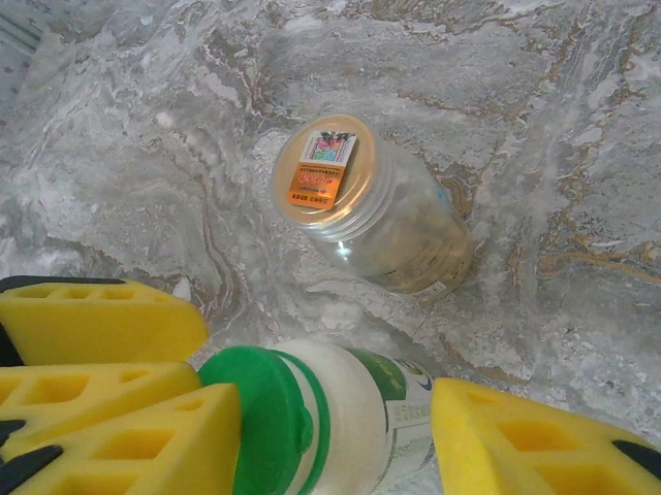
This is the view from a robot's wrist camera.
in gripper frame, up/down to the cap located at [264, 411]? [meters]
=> 0.002 m down
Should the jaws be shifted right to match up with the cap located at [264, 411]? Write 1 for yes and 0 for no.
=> 0
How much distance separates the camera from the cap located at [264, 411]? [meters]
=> 0.093 m
